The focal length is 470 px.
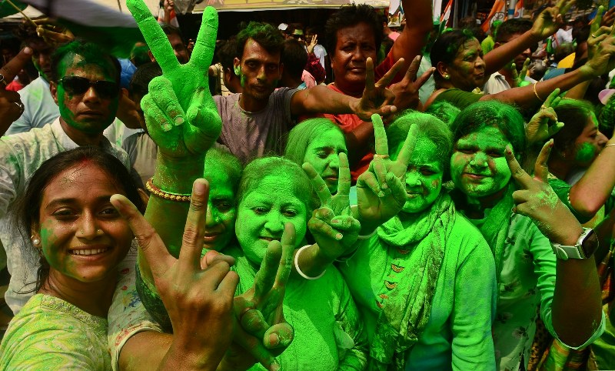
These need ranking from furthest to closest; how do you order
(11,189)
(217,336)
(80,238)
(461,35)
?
(461,35), (11,189), (80,238), (217,336)

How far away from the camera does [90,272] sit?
5.40 feet

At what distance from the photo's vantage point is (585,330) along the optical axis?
1923 millimetres

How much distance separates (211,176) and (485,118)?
51.3 inches

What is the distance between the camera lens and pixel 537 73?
7.78 m

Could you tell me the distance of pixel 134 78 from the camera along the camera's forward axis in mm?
3090

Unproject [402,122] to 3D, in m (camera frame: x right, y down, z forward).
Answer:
(0.46, -0.31, 2.30)

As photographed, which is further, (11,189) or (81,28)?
(11,189)

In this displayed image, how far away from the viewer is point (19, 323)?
1559 millimetres

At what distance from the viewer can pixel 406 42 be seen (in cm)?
306

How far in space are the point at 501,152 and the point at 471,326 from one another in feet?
2.58

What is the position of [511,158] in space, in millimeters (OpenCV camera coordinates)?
(784, -105, 1812)

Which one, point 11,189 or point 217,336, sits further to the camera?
point 11,189

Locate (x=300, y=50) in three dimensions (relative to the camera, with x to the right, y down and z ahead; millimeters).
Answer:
(-64, -1319, 4609)

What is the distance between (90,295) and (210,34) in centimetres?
108

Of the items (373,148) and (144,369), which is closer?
(144,369)

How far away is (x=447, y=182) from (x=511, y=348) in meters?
0.91

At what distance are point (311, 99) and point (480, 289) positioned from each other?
151cm

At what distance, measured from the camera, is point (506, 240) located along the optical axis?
2.24m

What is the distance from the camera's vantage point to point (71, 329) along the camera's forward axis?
1593mm

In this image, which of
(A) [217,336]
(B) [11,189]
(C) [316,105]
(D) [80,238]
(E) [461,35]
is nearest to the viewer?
(A) [217,336]

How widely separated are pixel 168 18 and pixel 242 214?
305 centimetres

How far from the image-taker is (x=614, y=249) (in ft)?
10.2
